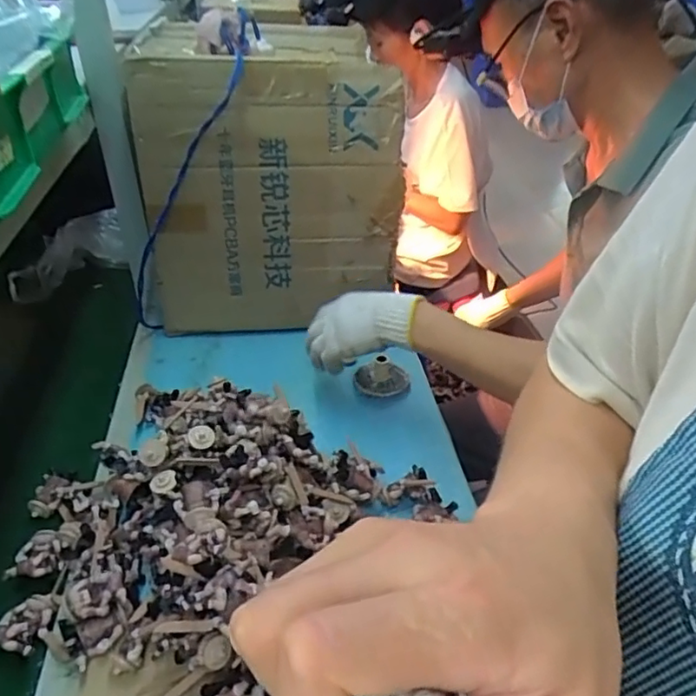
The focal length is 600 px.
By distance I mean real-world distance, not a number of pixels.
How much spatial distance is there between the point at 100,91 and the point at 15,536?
562mm

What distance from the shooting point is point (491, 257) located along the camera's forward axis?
160.6 cm

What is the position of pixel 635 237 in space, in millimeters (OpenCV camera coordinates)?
(142, -55, 295)

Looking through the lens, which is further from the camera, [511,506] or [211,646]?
[211,646]

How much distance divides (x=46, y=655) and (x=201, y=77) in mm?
672

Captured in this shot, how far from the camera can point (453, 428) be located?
3.592ft

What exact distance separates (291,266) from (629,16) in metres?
0.539

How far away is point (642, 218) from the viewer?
0.294m

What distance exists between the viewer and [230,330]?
975 millimetres

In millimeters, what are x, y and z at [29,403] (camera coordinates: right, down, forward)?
(-556, 98, 1046)

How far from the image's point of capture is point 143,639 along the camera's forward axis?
52.9 centimetres

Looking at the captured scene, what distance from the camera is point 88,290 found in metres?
1.091

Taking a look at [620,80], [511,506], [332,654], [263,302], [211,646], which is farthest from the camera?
[263,302]

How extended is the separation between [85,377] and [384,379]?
57.8 cm

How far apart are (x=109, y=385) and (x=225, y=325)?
0.296 metres

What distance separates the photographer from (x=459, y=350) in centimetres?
67.4

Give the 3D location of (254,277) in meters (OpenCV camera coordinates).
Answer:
(-0.144, -0.109, 0.922)

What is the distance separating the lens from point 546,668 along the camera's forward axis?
0.147 m

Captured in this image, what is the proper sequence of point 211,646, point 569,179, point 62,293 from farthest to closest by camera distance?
point 62,293
point 569,179
point 211,646

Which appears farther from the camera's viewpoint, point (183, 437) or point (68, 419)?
point (68, 419)

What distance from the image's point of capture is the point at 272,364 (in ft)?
3.078

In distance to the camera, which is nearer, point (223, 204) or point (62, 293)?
point (223, 204)

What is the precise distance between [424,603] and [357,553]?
29mm
